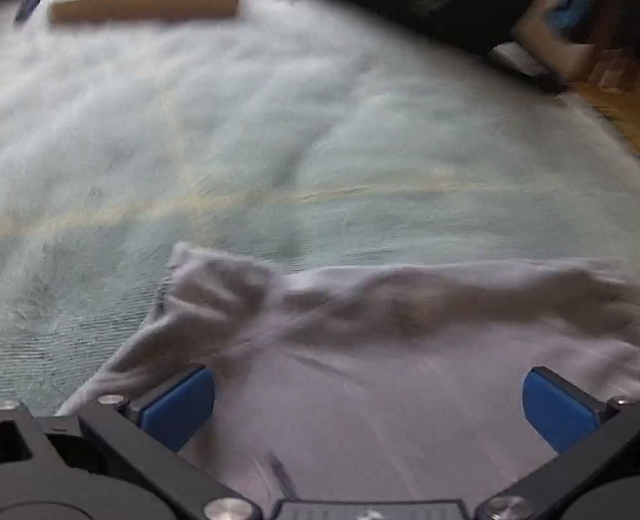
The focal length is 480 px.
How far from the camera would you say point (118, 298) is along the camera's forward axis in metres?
0.17

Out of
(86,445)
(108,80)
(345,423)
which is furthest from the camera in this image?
(108,80)

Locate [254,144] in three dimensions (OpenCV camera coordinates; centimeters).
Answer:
(-3.8, -6.5, 26.2)

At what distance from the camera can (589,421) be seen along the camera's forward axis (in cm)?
8.9

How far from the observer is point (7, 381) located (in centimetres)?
13.6

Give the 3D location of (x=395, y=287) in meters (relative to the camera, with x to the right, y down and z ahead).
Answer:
(0.031, 0.011, 0.194)

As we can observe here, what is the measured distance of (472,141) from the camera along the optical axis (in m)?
0.35

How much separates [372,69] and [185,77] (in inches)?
6.81

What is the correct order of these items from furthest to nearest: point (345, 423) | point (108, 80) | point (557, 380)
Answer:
1. point (108, 80)
2. point (345, 423)
3. point (557, 380)

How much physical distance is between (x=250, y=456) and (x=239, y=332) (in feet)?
0.15

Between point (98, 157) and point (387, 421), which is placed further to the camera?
point (98, 157)

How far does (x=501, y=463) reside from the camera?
0.531 feet

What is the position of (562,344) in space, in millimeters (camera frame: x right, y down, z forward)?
(120, 43, 213)

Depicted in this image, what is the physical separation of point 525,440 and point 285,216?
0.486 feet

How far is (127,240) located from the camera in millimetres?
191

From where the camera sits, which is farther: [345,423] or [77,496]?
[345,423]

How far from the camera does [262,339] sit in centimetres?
17.0

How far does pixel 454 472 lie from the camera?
15.5cm

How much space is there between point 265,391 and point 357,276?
6.2 centimetres

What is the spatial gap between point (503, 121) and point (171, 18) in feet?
1.04

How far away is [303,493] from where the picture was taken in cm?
13.8

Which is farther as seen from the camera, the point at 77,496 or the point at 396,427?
the point at 396,427

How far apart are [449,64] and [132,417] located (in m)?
0.49
